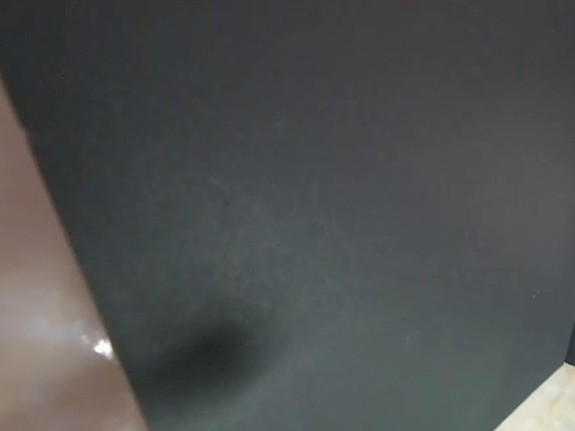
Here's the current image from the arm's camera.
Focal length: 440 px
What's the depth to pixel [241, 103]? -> About 8.7 cm
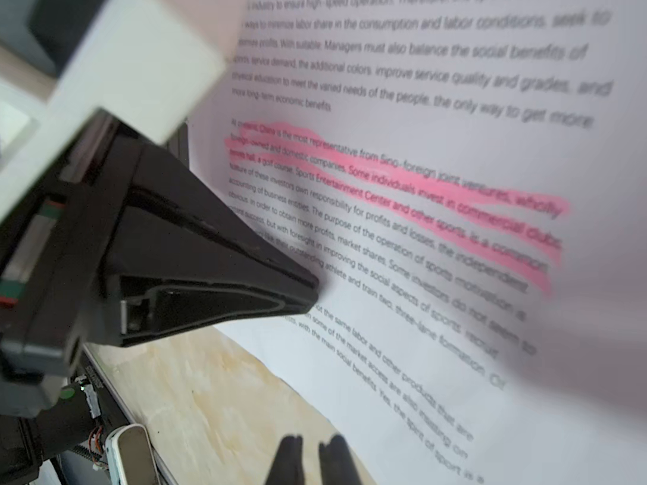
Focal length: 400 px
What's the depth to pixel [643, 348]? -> About 9.3 cm
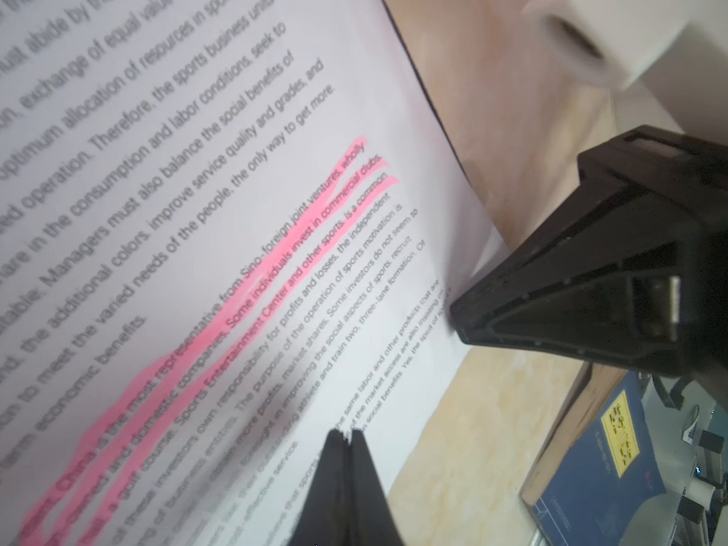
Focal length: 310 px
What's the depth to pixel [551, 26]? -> About 8.3 cm
